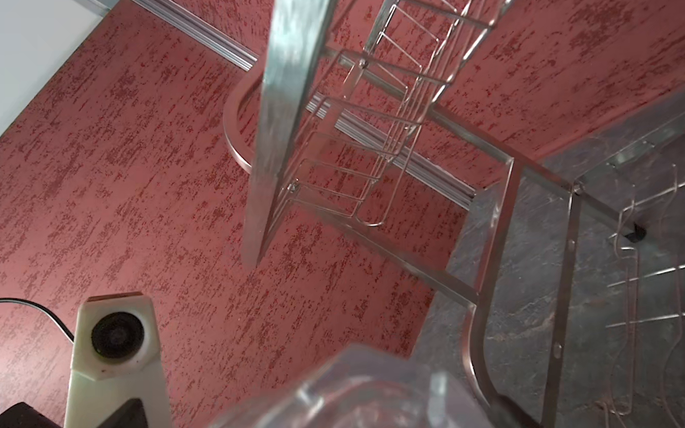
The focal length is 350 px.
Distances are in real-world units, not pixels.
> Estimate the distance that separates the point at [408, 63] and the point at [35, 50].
82.2 cm.
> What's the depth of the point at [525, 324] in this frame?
46.3 cm.
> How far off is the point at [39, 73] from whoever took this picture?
71.9 cm.
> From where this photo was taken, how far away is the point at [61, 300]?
62.1 cm.
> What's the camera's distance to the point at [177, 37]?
80.0 cm.
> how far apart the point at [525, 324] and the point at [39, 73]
103.6 cm.
